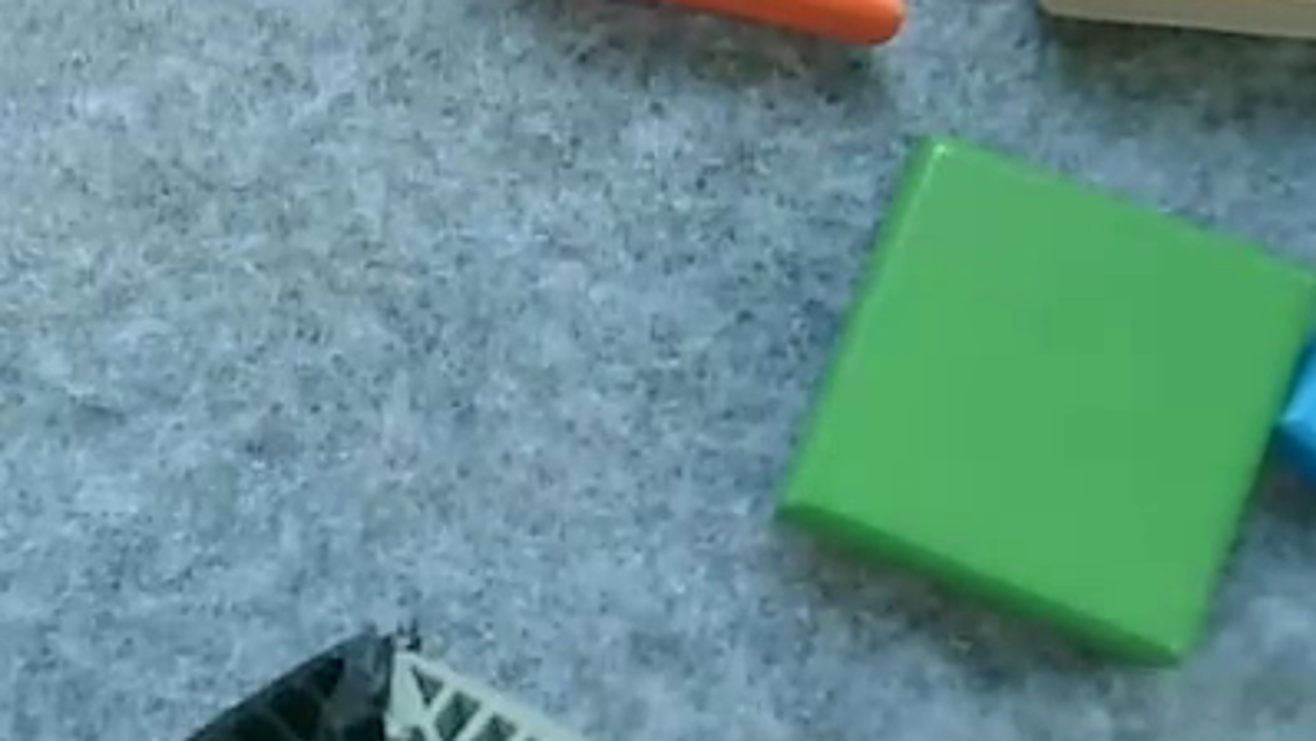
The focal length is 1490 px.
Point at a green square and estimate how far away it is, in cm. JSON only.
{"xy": [1039, 428], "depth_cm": 12.4}
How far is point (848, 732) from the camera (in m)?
0.13
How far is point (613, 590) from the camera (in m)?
0.14
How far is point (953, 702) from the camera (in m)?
0.13
